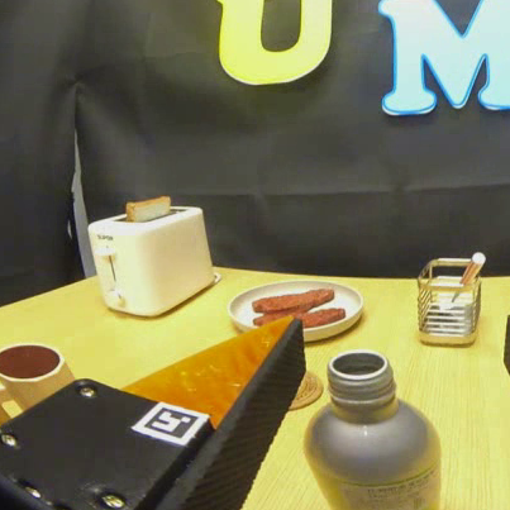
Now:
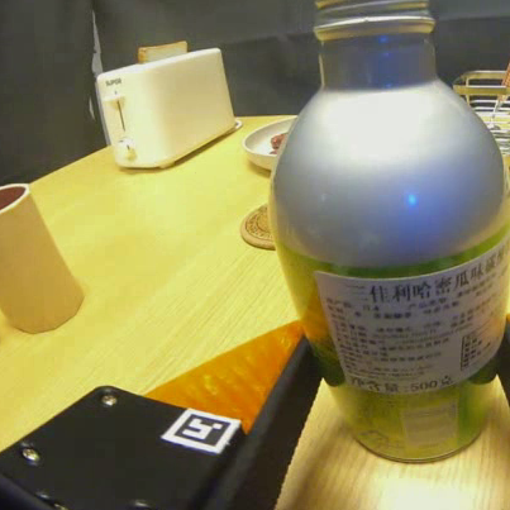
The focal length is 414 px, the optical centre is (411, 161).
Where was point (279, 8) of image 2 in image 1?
[255, 165]
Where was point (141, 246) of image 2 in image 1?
hidden
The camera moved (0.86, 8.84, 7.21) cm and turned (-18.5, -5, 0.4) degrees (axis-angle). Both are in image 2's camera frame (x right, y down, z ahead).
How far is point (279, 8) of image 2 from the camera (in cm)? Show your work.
Match in image 1: (255, 165)
Lens distortion: too large to triangulate
Depth: about 75.4 cm
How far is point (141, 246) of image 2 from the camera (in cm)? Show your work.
Match in image 1: hidden, so can't triangulate
Depth: about 31.3 cm
